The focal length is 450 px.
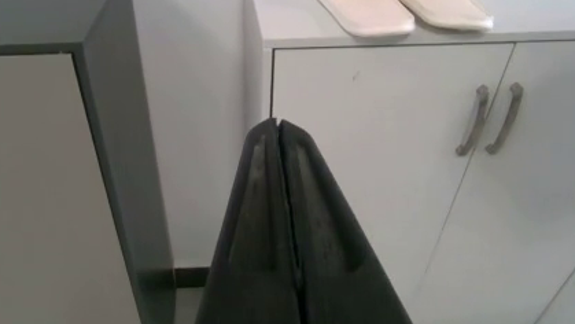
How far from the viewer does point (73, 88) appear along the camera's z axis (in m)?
0.397

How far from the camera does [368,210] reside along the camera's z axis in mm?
554

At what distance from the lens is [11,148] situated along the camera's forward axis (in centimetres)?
42.8

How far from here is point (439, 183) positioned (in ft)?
1.766

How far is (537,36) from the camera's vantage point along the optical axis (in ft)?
1.412

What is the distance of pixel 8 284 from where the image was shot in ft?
1.842

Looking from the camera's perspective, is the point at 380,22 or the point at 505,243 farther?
the point at 505,243

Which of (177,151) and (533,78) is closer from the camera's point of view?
(533,78)

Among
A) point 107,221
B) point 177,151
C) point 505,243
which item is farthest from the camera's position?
point 177,151

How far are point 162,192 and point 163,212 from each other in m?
0.041

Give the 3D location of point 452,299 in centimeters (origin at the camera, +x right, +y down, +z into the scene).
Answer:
(25.0, 21.2, 71.9)

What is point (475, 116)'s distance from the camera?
1.567 ft

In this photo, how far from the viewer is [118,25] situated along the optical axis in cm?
51.3

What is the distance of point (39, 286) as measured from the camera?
1.876 feet

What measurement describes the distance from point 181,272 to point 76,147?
1.909 feet

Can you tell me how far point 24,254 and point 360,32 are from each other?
47.2 cm

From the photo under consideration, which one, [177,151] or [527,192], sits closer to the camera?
[527,192]

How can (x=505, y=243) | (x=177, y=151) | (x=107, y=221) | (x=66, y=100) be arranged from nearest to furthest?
(x=66, y=100), (x=107, y=221), (x=505, y=243), (x=177, y=151)

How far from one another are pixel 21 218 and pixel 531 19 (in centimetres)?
57.8

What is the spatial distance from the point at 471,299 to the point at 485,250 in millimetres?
126

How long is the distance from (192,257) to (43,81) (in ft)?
2.195

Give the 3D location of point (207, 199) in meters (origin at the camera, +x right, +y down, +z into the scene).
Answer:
(-0.159, 0.074, 0.876)

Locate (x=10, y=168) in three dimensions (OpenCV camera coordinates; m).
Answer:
(-0.291, 0.007, 0.442)
